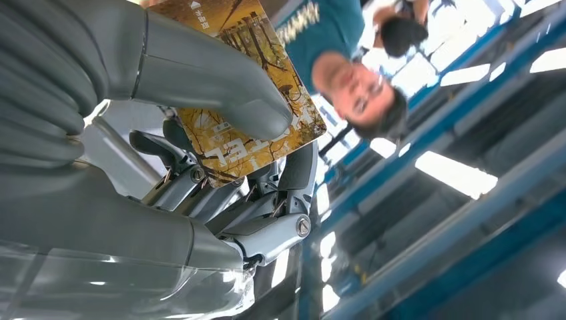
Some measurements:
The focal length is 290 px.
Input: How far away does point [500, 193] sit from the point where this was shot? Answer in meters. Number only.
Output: 2.12
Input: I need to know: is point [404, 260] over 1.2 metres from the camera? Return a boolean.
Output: true
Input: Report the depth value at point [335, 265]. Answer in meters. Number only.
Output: 2.30
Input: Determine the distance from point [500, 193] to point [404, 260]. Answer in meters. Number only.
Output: 0.87
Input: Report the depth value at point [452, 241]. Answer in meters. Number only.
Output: 2.23
